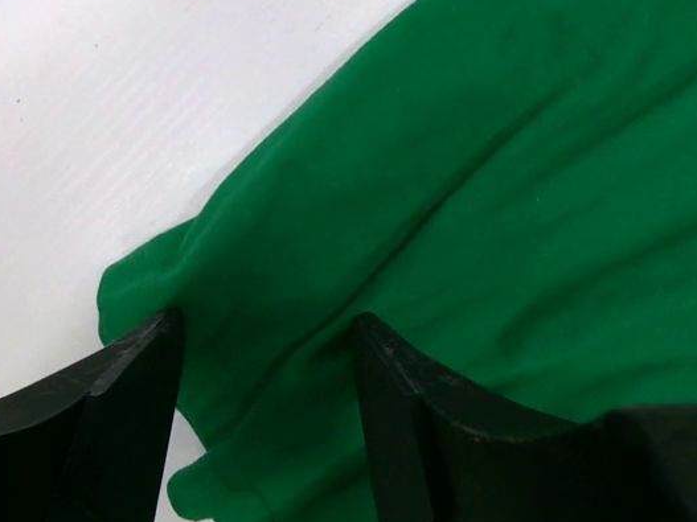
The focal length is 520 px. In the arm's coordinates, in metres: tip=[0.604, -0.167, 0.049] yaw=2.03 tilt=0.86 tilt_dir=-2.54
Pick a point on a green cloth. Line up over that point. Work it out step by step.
Green cloth: pixel (490, 184)
Where the gripper would land: (275, 311)
Error right in the picture ≈ 0.064 m
Error up in the picture ≈ 0.039 m
Picture right, in the arm's axes = (cos(yaw), sin(yaw)) = (cos(2.03), sin(2.03)) = (-0.443, 0.896)
Picture up, in the arm's axes = (-sin(yaw), cos(yaw)) = (-0.896, -0.443)
Move = error right × picture right + error up × picture up = 0.064 × (-0.443, 0.896) + 0.039 × (-0.896, -0.443) = (-0.063, 0.040) m
Goal = tip + move = (0.604, -0.167) + (-0.063, 0.040) = (0.541, -0.127) m
Length of the move = √((-0.063)² + 0.040²) = 0.075 m
Lined up before moving (within 0.02 m)? 0.075 ≥ 0.02, so no
